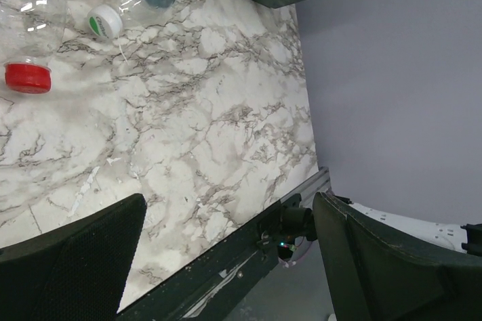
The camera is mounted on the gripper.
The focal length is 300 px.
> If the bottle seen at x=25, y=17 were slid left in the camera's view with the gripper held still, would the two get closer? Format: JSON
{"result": "no"}
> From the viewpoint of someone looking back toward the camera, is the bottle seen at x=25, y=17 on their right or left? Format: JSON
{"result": "right"}
